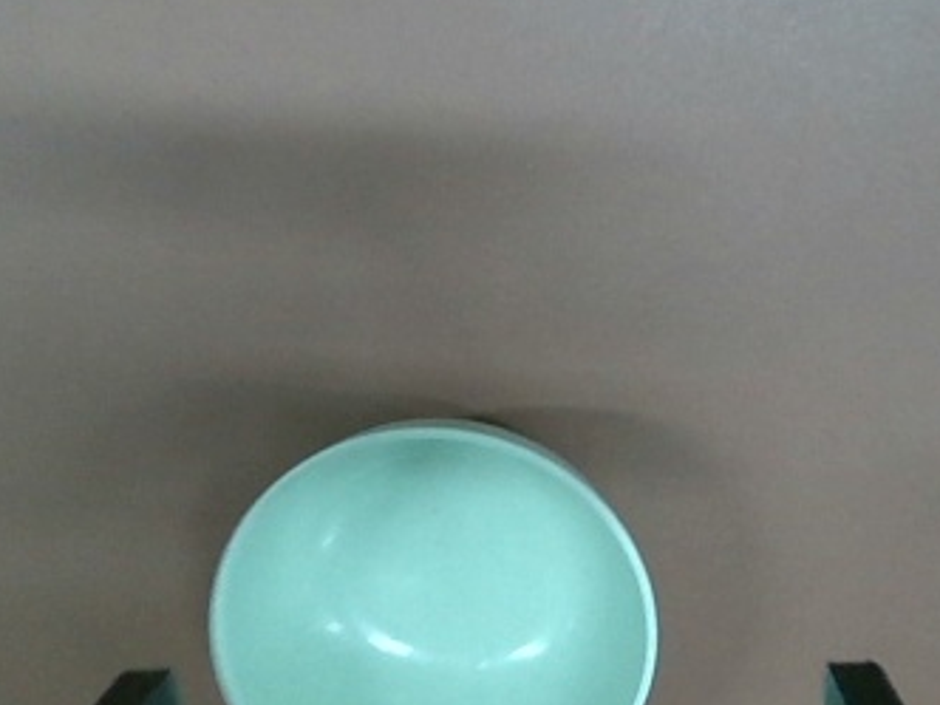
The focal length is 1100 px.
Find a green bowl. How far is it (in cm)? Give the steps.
Pixel: (437, 632)
Endpoints: (210, 627), (655, 627)
Apparent size = 655 − 210 = 445 px
Actual size ≈ 13.9 cm
Distance = focal length × actual size ÷ apparent size = 1100 × 13.9 ÷ 445 = 34.4 cm
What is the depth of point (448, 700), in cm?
37.6
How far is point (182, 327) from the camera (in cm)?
35.9
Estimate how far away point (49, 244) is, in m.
0.354
